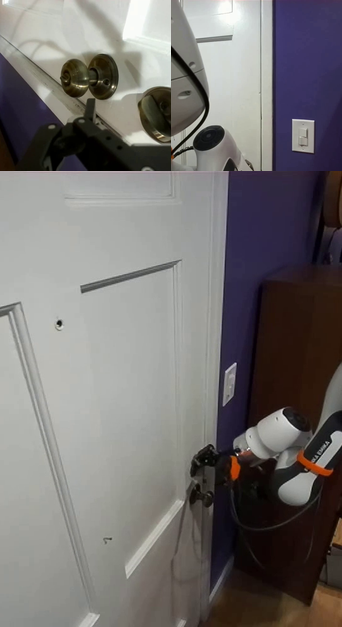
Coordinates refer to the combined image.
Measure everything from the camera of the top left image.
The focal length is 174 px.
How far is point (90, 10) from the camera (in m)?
0.281
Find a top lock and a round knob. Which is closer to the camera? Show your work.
Top lock: pixel (157, 116), depth ~ 17.9 cm
Round knob: pixel (75, 78), depth ~ 21.7 cm
Compare the depths: 17.9 < 21.7
Closer to the camera: top lock
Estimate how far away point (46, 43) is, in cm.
41.0
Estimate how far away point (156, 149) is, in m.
0.093
